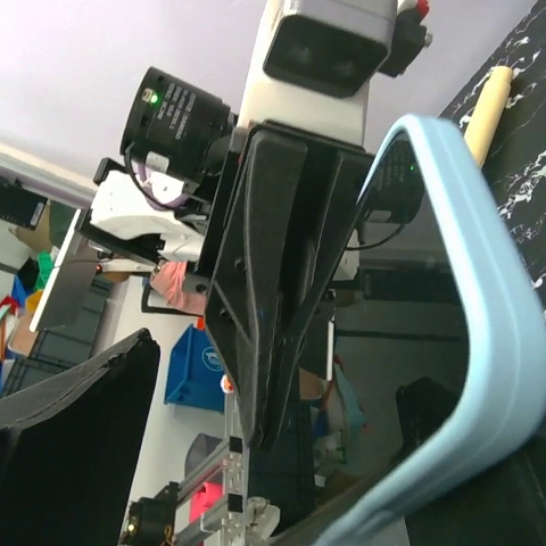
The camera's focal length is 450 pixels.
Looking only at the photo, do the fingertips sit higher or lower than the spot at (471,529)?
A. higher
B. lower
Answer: A.
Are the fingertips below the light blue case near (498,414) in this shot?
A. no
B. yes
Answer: A.
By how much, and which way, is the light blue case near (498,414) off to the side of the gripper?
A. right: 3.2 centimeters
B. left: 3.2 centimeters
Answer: A.
